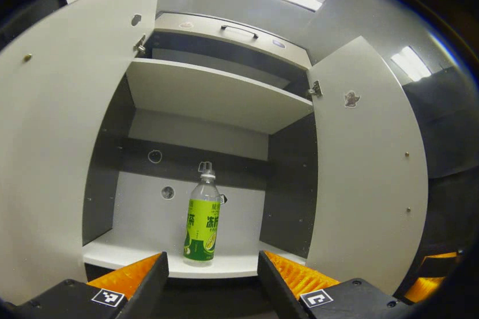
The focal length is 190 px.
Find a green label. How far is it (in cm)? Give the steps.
Pixel: (203, 222)
Edges: (187, 228), (216, 231)
Span in pixels = √((216 - 187)² + (231 - 228)²) = 29 px
True span ≈ 5.2 cm
Depth = focal length × true span / span in pixels = 190 × 5.2 / 29 = 34.1 cm
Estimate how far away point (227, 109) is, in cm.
49.9
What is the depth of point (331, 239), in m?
0.31
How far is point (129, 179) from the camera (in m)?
0.50
